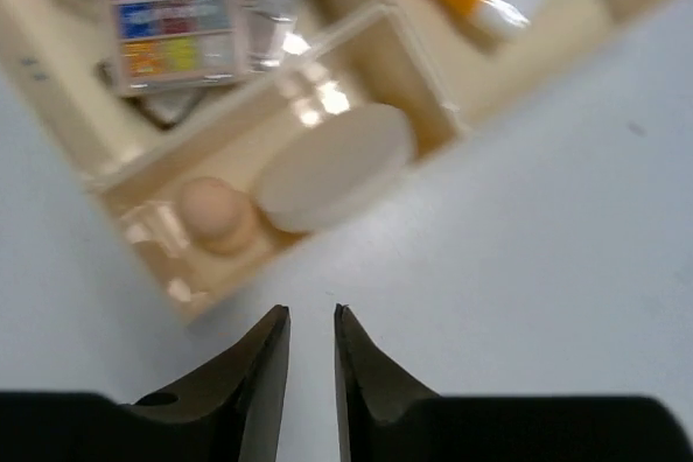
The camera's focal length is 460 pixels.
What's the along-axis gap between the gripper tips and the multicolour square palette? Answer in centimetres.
16.2 cm.

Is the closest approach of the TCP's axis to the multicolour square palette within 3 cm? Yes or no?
No

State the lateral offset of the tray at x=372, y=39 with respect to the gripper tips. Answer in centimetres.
About 2.7 cm right.

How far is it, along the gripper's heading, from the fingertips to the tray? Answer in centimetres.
Roughly 16.0 cm ahead of the tips.

